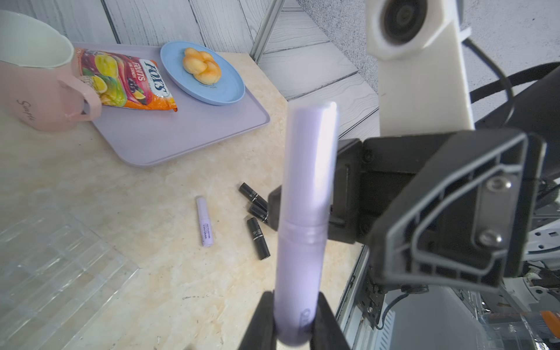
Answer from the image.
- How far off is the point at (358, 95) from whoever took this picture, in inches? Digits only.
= 25.5
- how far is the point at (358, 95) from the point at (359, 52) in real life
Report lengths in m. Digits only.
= 0.116
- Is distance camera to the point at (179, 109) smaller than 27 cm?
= No.
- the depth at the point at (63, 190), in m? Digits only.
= 0.255
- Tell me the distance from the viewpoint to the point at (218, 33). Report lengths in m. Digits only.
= 0.586
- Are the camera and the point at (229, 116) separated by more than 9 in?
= Yes.
